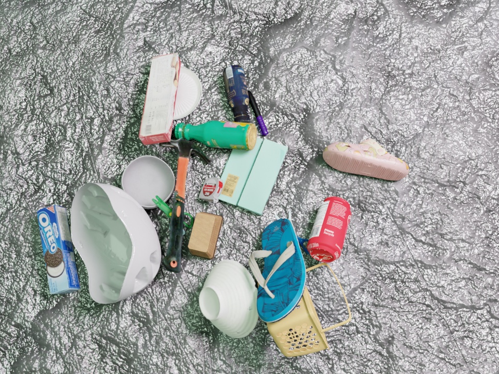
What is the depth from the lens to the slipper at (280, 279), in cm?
102.9
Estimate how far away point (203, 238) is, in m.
1.13
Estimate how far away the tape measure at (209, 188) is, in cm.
119.1
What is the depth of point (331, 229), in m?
1.04
